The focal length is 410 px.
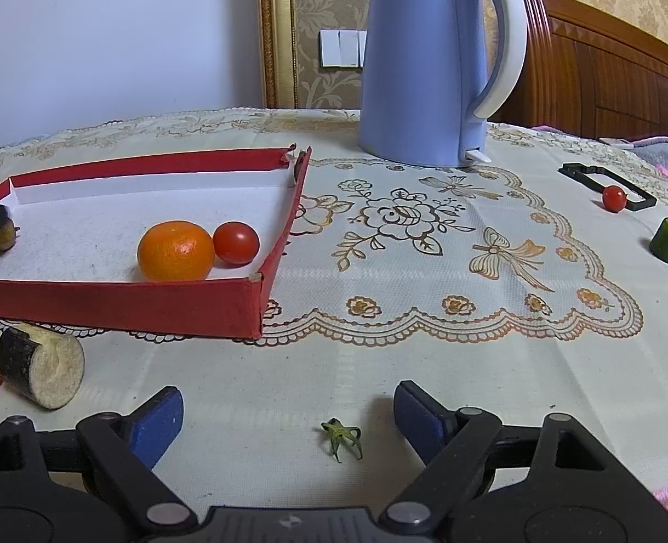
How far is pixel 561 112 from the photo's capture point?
2.989 ft

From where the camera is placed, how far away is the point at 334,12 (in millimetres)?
785

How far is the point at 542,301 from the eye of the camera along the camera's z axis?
0.721 ft

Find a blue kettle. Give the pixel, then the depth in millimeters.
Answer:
(431, 67), 359 millimeters

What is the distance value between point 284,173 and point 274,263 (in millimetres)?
156

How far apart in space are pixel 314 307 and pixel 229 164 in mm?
176

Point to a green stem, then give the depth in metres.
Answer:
(341, 437), 0.146 metres

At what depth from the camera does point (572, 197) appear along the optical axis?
1.196 feet

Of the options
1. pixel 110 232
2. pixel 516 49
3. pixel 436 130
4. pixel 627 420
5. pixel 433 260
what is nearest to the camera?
pixel 627 420

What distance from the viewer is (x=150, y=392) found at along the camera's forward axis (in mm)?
159

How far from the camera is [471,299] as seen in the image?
0.720ft

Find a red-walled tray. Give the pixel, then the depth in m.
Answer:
(102, 308), 0.179 m

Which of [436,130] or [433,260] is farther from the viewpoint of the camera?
[436,130]

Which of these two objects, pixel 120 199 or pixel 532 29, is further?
pixel 532 29

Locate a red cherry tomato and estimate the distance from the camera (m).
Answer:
(237, 243), 0.228 m

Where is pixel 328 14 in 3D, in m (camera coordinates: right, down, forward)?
(0.002, -0.572, 0.785)

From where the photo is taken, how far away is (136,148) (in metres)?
0.473

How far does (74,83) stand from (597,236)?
3.607 feet

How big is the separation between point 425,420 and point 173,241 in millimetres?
158

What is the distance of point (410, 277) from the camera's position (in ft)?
0.775

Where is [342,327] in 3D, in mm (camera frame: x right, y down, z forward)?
(4, 27, 200)
